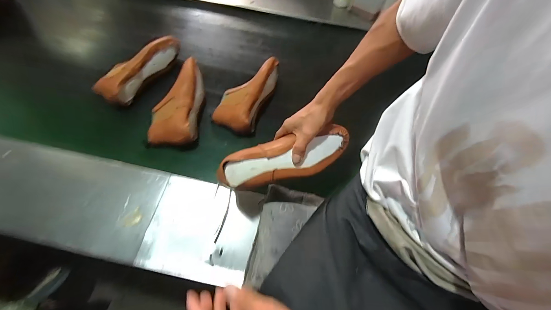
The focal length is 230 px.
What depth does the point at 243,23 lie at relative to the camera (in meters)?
0.962

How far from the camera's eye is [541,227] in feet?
0.573

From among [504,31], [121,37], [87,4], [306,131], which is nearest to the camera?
[504,31]

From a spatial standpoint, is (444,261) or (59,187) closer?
(444,261)

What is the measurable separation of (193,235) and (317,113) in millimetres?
415

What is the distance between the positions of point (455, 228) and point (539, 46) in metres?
0.201

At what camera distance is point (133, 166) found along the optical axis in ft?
2.126

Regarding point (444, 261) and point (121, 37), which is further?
point (121, 37)

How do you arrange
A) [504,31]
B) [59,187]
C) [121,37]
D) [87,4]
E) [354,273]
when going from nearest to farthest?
[504,31] < [354,273] < [59,187] < [121,37] < [87,4]

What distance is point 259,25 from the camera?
0.960 m

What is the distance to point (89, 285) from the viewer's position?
1040 millimetres

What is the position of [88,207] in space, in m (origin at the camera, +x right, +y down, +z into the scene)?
(-0.482, 0.134, 0.603)

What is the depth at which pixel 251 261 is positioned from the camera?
51.8 centimetres

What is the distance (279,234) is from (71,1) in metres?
1.358

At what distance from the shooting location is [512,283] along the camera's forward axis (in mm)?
208

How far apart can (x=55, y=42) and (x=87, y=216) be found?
99.2 cm

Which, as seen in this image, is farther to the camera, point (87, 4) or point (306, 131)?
point (87, 4)

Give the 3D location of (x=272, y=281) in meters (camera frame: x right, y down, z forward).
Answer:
(-0.005, 0.235, 0.435)

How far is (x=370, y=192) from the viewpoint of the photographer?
0.361 m

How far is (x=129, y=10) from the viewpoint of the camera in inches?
39.55

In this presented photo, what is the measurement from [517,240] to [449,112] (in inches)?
4.71

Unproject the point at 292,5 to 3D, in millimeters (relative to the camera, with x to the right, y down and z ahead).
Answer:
(72, -633, 993)

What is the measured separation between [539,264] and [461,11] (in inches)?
8.37
